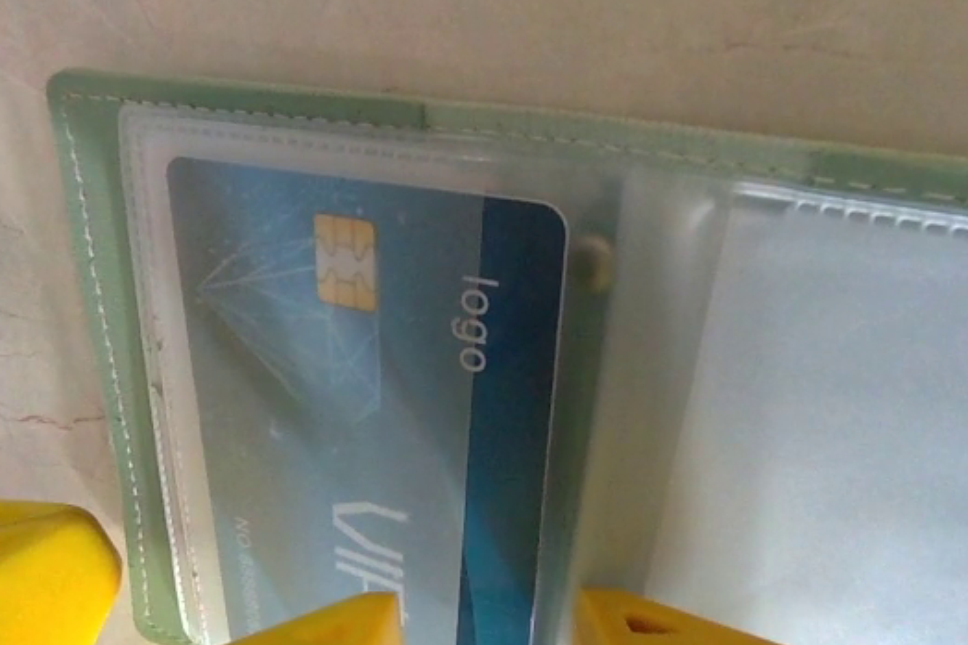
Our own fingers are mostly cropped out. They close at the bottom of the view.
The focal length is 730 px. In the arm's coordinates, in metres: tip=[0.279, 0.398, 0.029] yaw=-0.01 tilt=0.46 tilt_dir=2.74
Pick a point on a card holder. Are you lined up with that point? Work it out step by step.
Card holder: at (447, 355)
Spot straight below the gripper: (498, 613)
Error right in the picture ≈ -0.004 m
Error up in the picture ≈ 0.036 m
Picture right, in the arm's axes = (cos(yaw), sin(yaw)) = (cos(-0.01), sin(-0.01)) = (1.000, -0.010)
Picture up, in the arm's axes = (-sin(yaw), cos(yaw)) = (0.010, 1.000)
Move = error right × picture right + error up × picture up = -0.004 × (1.000, -0.010) + 0.036 × (0.010, 1.000) = (-0.004, 0.036) m
New position = tip + move = (0.279, 0.398) + (-0.004, 0.036) = (0.275, 0.434) m
Distance to move = √((-0.004)² + 0.036²) = 0.036 m
Lined up (within 0.02 m)? 0.036 ≥ 0.02, so no
